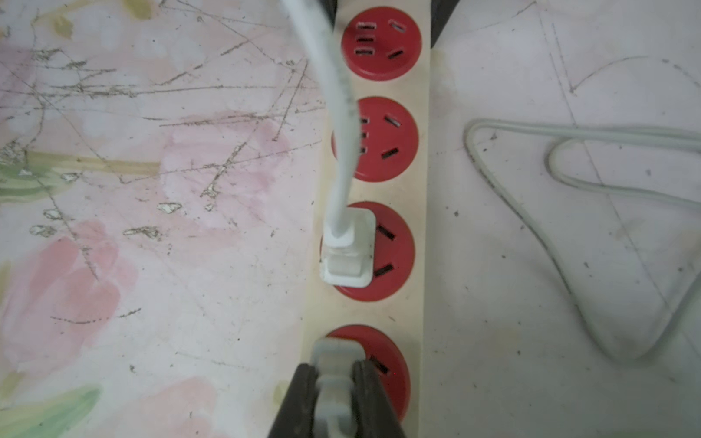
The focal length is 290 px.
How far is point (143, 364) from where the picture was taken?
0.14 m

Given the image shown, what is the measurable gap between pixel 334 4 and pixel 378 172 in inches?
3.42

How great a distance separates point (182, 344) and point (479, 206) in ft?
0.53

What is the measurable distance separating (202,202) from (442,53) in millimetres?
158

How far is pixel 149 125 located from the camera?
16.1 cm

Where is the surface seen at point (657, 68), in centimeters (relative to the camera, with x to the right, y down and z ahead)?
(16.9, -7.8, 17.2)

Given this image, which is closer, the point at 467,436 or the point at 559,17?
the point at 467,436

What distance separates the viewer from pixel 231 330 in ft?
0.46

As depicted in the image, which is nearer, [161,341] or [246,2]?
[161,341]

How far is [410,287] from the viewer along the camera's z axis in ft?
0.36

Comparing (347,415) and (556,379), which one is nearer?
(347,415)

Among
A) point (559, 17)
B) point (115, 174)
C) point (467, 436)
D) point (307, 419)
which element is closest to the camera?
point (307, 419)

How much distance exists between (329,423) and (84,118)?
0.669ft

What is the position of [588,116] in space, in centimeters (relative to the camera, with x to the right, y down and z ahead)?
(12.7, -5.2, 16.5)

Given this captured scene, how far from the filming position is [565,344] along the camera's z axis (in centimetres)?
14.2

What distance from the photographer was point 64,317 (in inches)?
5.49

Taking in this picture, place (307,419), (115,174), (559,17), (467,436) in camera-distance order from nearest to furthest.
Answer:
(307,419), (467,436), (115,174), (559,17)

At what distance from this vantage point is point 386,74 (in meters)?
0.13

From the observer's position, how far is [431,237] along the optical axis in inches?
5.91

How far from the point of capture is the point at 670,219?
0.15m

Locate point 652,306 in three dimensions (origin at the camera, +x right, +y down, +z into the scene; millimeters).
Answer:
(139, 38, 146)

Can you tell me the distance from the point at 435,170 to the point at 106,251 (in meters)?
0.18

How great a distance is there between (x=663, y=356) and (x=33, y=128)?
1.135ft
